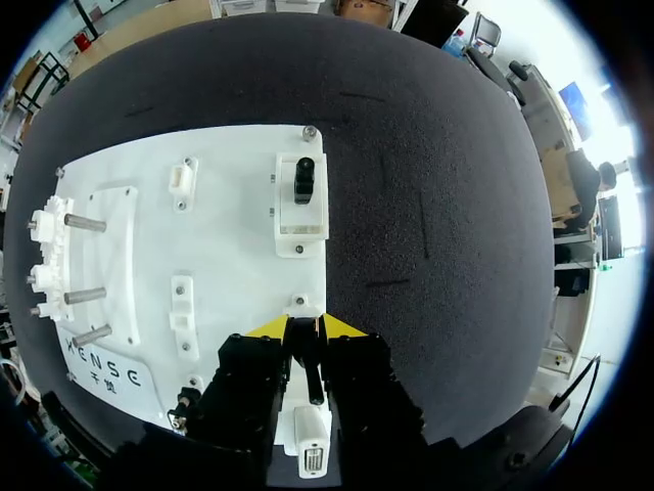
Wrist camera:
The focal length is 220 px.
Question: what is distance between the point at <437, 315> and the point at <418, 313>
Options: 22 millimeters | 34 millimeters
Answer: 22 millimeters

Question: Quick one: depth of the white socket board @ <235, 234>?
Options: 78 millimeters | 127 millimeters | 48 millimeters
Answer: 127 millimeters

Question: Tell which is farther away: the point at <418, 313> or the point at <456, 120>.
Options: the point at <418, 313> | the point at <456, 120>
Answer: the point at <456, 120>

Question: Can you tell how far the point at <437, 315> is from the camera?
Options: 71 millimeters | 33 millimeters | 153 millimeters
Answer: 153 millimeters

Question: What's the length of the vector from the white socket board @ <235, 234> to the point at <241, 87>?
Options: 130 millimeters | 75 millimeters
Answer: 130 millimeters

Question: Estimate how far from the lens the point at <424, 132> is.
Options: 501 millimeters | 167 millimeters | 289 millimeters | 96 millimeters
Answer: 167 millimeters

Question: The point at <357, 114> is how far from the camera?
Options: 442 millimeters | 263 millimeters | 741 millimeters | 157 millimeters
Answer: 157 millimeters

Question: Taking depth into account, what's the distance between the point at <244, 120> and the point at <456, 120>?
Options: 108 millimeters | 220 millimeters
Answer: 220 millimeters

